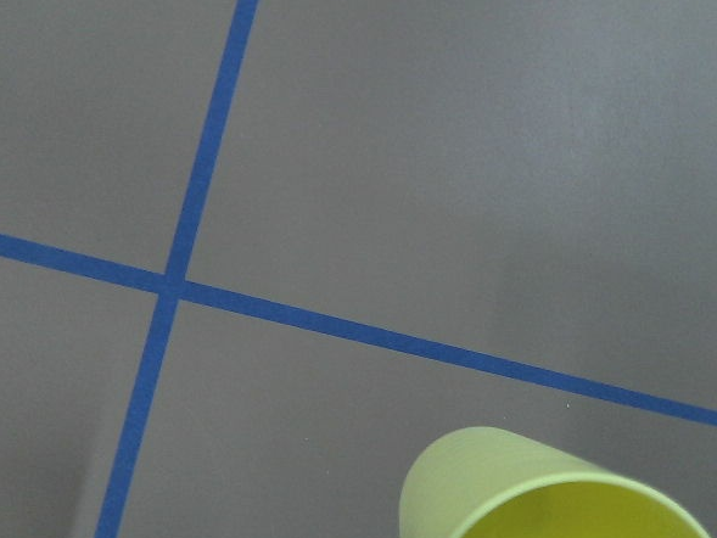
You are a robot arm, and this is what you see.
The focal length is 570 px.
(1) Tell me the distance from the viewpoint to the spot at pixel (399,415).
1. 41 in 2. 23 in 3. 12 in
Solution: 3.
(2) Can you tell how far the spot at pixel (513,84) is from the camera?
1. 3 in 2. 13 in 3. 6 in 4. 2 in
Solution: 2.
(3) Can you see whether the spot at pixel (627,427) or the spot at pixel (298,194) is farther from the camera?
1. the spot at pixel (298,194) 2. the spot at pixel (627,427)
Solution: 2.
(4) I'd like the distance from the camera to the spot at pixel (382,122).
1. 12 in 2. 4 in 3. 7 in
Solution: 1.
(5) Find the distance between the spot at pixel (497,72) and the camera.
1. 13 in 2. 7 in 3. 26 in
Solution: 1.
